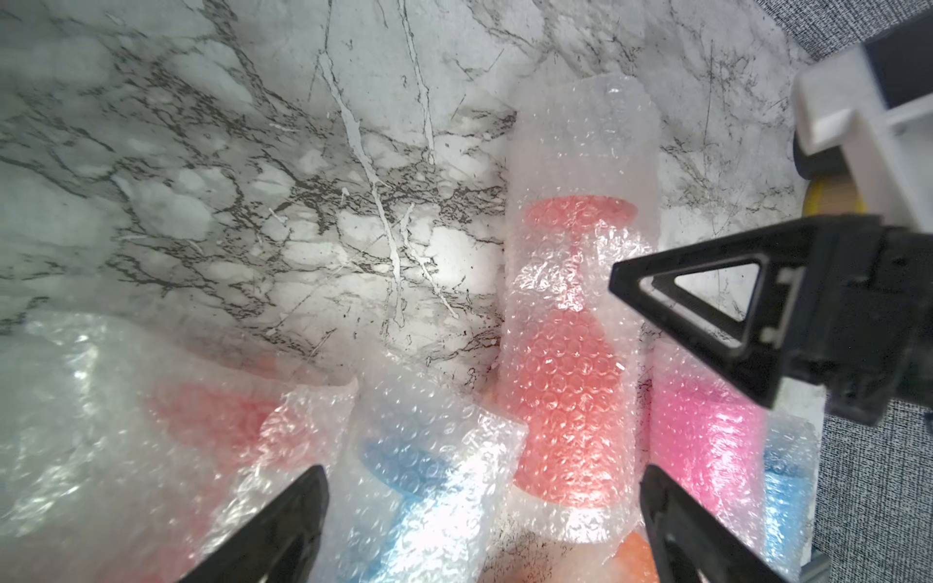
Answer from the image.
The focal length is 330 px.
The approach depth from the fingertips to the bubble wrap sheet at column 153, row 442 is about 0.016 m.
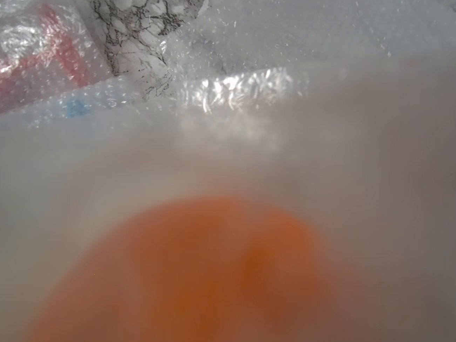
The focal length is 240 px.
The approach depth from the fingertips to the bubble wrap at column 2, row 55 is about 0.129 m.
